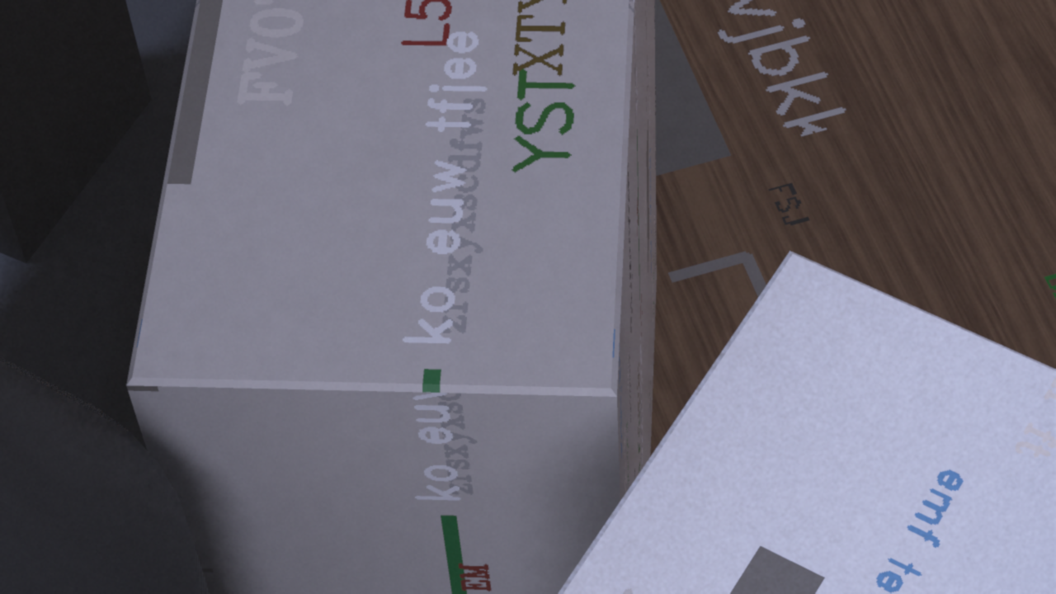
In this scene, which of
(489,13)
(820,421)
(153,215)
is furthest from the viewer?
(153,215)

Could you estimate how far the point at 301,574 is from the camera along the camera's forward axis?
0.37 metres

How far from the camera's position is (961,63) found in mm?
615

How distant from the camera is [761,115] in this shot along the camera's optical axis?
60.8 centimetres

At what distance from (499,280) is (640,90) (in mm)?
83

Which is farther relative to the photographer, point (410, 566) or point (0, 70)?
point (0, 70)

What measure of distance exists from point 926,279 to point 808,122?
0.05 m

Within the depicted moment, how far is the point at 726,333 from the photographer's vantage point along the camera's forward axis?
571 millimetres

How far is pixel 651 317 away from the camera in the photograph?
0.53 metres

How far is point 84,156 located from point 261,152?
24.1 centimetres

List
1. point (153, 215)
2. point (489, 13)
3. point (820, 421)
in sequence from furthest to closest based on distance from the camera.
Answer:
point (153, 215), point (489, 13), point (820, 421)

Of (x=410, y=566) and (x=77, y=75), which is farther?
(x=77, y=75)

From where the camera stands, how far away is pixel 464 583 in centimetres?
37.3

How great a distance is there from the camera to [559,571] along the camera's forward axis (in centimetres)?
36.8

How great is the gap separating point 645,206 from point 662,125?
5.83 inches

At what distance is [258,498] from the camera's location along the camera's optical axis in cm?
35.6

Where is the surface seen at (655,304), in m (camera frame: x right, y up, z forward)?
(0.029, -0.002, 0.573)

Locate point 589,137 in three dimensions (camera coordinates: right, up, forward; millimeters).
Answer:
(9, 23, 355)

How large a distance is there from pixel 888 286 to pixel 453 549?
235 millimetres

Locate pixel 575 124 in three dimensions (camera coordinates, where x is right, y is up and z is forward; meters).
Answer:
(0.007, 0.025, 0.356)

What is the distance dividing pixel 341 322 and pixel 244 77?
0.05 metres

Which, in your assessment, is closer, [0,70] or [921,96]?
[0,70]

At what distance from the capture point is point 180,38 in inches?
24.34
